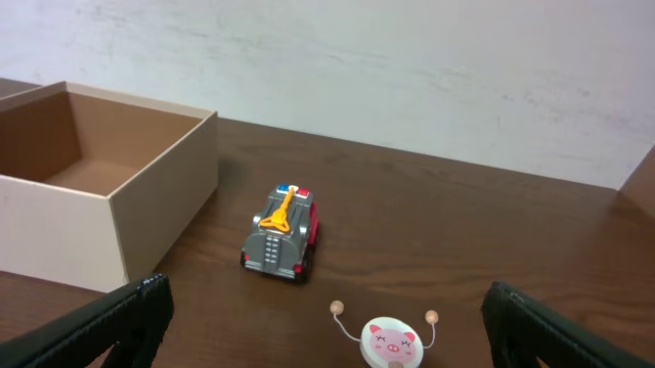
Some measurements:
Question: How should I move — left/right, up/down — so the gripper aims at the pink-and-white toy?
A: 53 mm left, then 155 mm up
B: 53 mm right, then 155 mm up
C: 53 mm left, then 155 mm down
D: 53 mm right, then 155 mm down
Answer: D

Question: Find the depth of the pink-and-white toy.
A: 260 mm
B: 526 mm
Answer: A

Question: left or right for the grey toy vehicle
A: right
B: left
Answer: B

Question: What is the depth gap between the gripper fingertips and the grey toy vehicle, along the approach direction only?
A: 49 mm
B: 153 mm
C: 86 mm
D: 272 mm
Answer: B

